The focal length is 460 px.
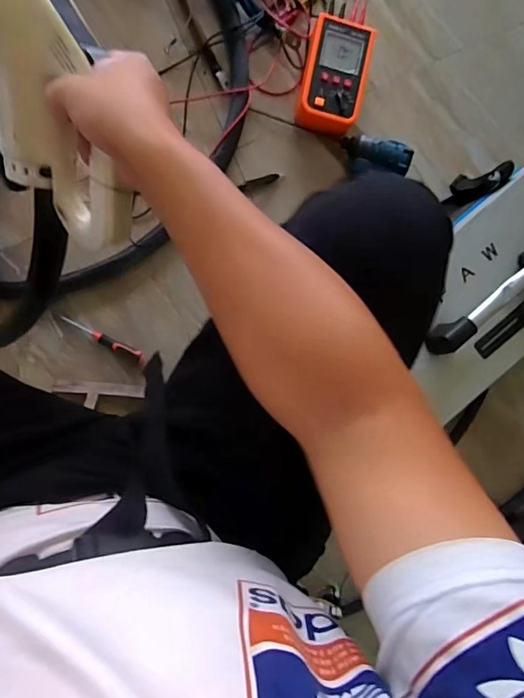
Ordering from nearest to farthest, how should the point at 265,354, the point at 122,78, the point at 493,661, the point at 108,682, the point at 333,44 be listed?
the point at 493,661 → the point at 108,682 → the point at 265,354 → the point at 122,78 → the point at 333,44

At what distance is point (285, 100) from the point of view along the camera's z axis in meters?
0.844

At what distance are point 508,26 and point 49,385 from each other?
1100 millimetres

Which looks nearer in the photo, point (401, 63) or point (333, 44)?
point (333, 44)

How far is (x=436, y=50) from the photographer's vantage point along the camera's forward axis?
88.4 centimetres

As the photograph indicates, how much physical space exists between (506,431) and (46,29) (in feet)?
3.103

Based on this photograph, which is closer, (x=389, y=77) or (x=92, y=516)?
(x=92, y=516)

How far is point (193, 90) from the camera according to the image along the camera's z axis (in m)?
0.817

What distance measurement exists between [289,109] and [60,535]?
2.613 feet

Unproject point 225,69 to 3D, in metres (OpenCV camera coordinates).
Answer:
(-0.063, -0.484, 0.809)

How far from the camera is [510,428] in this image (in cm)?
90.8

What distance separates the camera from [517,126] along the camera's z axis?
3.062 ft

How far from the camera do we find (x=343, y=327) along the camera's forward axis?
0.872 feet

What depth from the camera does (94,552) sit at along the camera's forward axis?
0.307 metres

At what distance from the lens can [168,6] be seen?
2.610 feet

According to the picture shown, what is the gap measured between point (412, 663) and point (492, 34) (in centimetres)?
108.3

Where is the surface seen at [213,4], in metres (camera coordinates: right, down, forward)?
(-0.082, -0.585, 0.797)

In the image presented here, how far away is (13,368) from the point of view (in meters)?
0.810

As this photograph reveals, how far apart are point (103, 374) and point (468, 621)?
0.749 metres

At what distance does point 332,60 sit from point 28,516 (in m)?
0.807

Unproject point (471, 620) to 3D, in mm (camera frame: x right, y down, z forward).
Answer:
(87, 113, 186)

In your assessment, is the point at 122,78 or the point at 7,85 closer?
the point at 122,78

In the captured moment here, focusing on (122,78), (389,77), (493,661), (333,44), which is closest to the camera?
(493,661)
